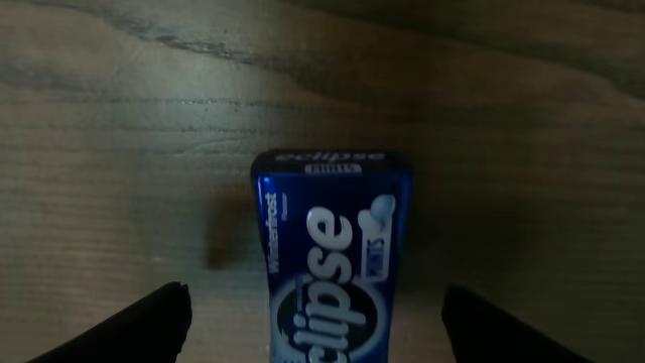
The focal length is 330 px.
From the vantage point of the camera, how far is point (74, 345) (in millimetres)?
63

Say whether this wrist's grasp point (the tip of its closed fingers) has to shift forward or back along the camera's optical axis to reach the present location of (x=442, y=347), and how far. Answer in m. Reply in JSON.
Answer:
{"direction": "forward", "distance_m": 0.018}

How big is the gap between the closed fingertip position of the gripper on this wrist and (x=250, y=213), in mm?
31

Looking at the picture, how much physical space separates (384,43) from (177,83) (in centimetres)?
5.6

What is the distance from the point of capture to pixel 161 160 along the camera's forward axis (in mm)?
95

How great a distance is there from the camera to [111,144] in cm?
9.3

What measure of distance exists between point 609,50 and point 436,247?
0.070 meters

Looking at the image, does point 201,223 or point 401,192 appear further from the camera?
point 201,223

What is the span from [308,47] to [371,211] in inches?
1.79

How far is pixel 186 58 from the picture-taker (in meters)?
0.086

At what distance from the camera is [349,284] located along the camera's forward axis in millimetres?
80

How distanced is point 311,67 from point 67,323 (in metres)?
0.119

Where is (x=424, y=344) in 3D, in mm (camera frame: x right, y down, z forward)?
(37, 57, 117)

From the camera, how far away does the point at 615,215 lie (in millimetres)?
101

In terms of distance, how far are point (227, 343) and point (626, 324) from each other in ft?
0.458

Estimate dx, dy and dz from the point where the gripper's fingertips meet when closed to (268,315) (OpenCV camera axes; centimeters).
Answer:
(-1.8, 1.4, 1.3)

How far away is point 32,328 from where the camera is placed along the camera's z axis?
114mm

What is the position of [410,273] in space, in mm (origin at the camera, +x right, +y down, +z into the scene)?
(29, 29, 107)

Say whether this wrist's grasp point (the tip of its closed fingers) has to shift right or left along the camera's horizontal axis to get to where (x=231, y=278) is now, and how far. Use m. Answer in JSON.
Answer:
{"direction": "left", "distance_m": 0.030}

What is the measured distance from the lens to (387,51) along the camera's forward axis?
0.086 metres

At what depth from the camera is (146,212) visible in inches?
3.92

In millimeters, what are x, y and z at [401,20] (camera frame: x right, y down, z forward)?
(21, -42, 84)

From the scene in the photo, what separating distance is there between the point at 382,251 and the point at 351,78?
0.046 meters

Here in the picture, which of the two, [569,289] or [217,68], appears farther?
[569,289]
